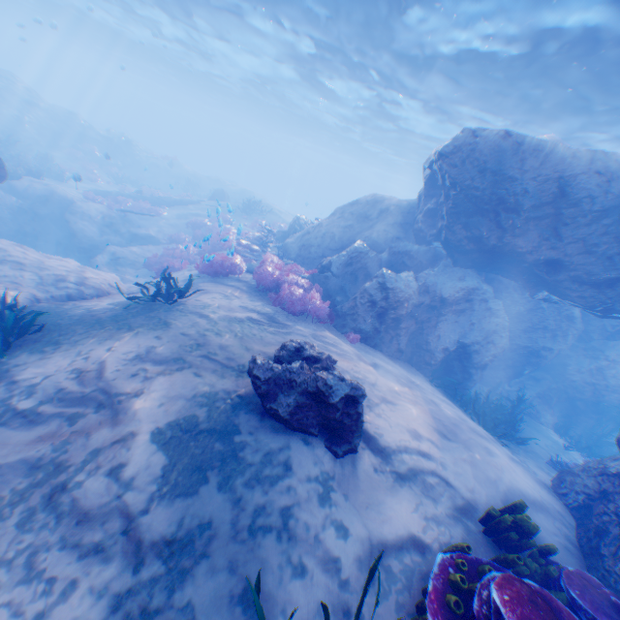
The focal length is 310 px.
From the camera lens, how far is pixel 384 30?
542 inches

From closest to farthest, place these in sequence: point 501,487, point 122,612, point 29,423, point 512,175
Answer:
point 122,612 < point 29,423 < point 501,487 < point 512,175

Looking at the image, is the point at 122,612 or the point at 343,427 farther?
the point at 343,427

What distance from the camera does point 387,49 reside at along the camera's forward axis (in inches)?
599

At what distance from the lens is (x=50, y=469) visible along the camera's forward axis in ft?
12.6

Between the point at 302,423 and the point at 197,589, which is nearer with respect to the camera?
the point at 197,589

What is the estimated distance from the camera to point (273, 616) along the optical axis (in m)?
3.31

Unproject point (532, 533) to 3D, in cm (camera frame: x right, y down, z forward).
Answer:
(323, 324, 450)

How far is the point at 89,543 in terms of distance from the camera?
11.0 ft

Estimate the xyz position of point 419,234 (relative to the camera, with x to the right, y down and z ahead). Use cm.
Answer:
(418, -286, 1179)

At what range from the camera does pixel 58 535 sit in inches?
133

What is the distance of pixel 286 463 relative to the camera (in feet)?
14.2

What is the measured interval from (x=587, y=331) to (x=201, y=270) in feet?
50.9

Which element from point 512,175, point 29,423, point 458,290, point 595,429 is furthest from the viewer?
point 595,429

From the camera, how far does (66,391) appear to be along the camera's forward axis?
4797 mm

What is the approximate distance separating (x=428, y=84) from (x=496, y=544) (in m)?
20.6

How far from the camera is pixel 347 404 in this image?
185 inches

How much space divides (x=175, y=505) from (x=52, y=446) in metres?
1.90

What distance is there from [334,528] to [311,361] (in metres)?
2.36

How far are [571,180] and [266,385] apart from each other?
9.02 meters

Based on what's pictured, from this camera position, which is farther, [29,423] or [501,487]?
[501,487]

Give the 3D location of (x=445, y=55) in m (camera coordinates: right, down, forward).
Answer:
(6.06, -11.39, 13.89)

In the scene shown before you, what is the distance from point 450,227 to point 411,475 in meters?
7.95
